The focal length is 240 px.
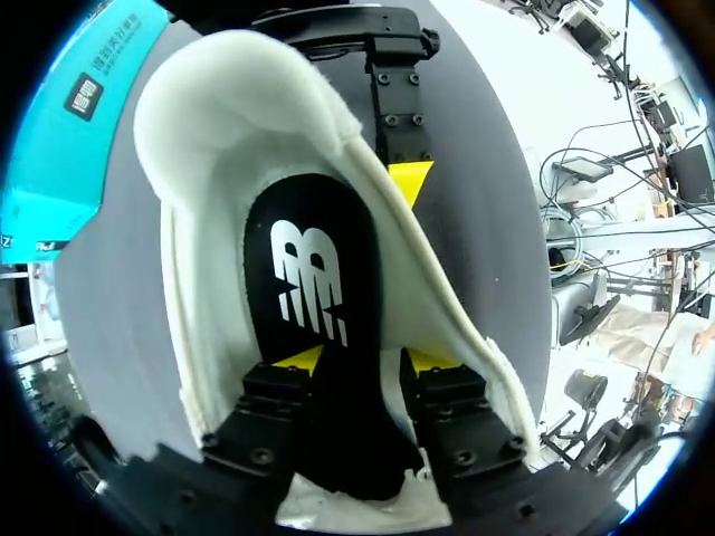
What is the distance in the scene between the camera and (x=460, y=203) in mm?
143

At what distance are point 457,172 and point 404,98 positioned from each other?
75 millimetres

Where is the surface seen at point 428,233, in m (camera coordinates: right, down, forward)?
(0.041, -0.018, 0.141)

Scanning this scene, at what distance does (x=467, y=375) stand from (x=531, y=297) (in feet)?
0.382

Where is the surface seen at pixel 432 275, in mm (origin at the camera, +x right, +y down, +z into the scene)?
(23, 4, 76)

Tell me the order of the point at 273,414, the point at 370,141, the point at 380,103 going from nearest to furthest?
the point at 273,414, the point at 380,103, the point at 370,141

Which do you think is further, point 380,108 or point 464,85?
point 464,85

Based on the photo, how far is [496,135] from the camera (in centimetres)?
14.5

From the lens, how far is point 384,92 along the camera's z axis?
8.2 cm

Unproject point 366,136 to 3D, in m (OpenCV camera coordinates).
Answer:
(0.003, -0.082, 0.137)

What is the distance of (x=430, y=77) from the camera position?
0.141 metres

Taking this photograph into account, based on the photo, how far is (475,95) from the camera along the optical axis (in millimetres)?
144

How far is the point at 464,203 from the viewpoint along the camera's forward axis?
0.468 feet

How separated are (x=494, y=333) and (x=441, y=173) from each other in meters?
0.118

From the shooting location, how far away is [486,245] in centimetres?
14.4

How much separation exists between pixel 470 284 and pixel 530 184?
3.94 inches

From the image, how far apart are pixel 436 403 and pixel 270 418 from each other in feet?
0.183

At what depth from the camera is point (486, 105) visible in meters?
0.145

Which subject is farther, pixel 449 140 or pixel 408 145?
pixel 449 140

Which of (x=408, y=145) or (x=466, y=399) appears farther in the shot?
(x=408, y=145)

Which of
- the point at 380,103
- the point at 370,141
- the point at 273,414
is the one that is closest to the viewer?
the point at 273,414

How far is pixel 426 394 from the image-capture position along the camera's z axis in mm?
70

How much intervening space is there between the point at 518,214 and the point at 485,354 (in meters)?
0.121
